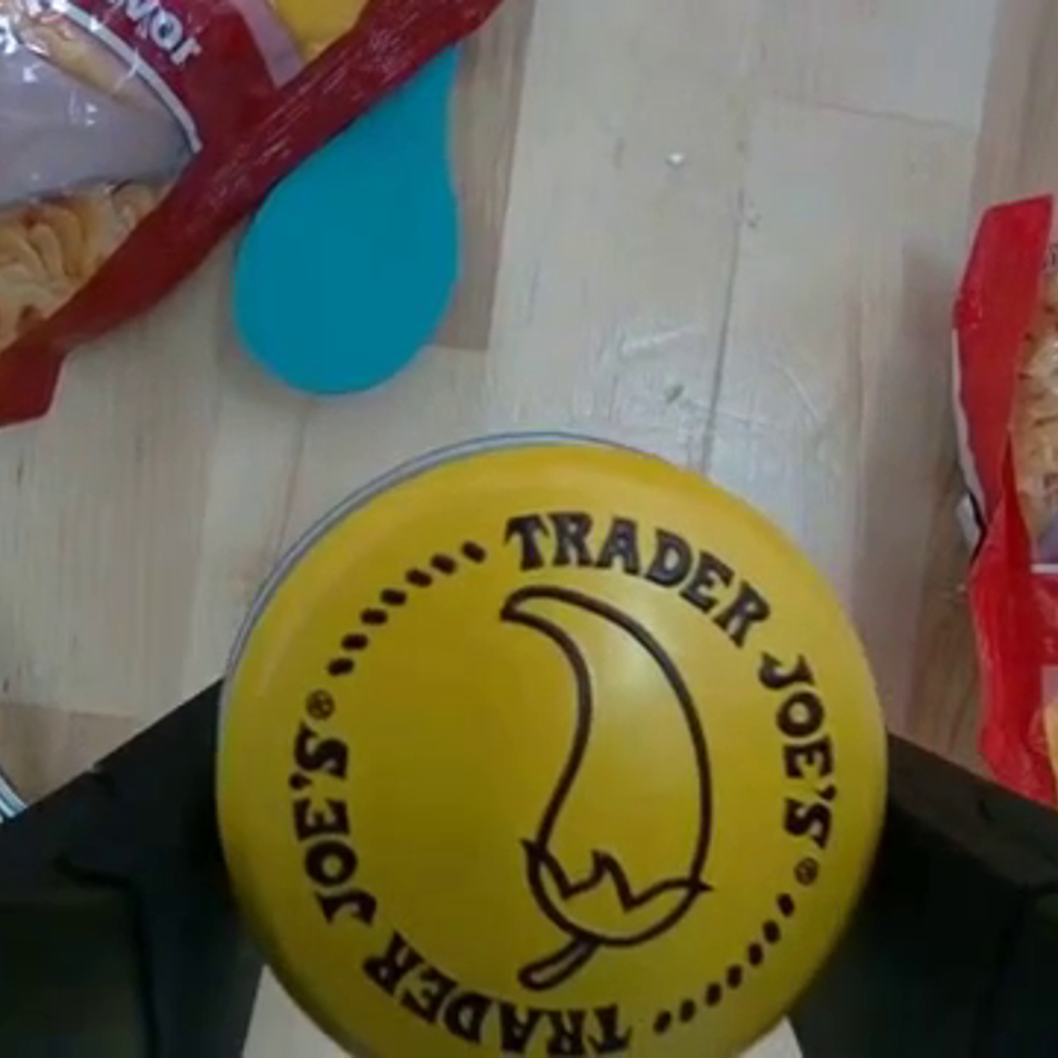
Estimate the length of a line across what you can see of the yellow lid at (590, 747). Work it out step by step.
Physical size ≈ 4.7 cm
Edge pixels: (221, 747), (883, 747)
Size in the image = 883 - 221 = 662 px
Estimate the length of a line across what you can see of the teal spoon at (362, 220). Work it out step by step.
Physical size ≈ 3.5 cm
Edge pixels: (257, 220), (456, 220)
Size in the image = 456 - 257 = 199 px
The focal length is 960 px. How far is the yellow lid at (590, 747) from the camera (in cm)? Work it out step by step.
Depth = focal length · physical size / size in the image = 960 · 4.7 / 662 = 6.8 cm
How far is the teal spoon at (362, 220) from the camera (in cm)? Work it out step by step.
Depth = focal length · physical size / size in the image = 960 · 3.5 / 199 = 16.9 cm
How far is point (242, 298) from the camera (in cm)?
15.6
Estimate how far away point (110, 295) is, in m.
0.153
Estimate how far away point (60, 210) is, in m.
0.137
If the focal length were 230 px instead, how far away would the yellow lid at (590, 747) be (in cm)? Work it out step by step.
Depth = focal length · physical size / size in the image = 230 · 4.7 / 662 = 1.6 cm
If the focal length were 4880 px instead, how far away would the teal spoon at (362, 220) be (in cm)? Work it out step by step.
Depth = focal length · physical size / size in the image = 4880 · 3.5 / 199 = 85.8 cm
